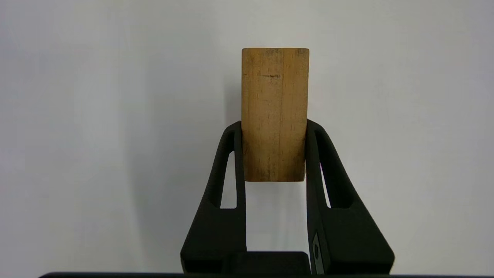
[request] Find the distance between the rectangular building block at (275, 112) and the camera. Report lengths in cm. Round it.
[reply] 12
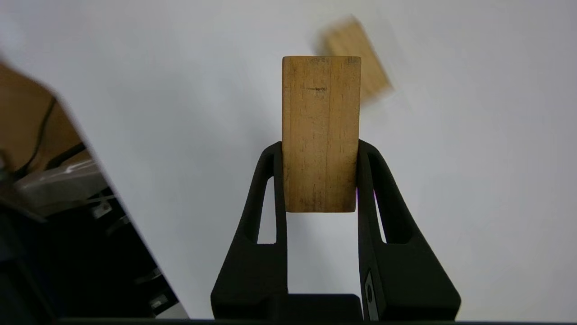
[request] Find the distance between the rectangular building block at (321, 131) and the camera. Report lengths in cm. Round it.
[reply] 12
